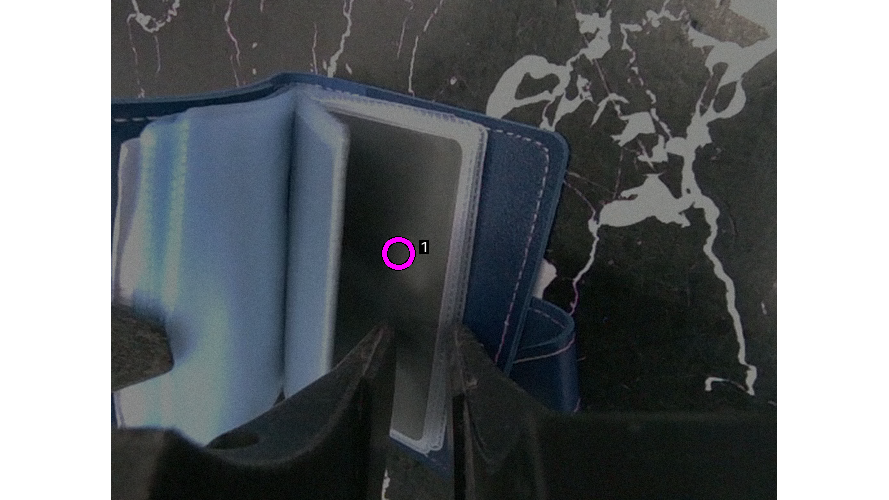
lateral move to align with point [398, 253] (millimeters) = left: 4
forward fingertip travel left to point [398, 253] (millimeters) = 13
